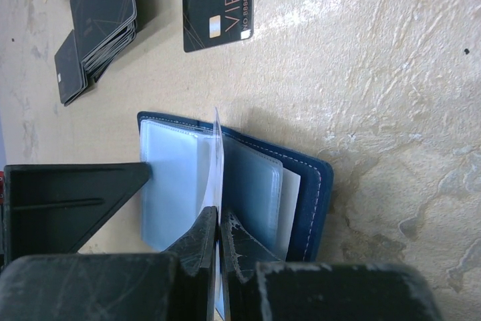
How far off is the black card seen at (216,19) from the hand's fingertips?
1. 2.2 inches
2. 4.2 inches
2.
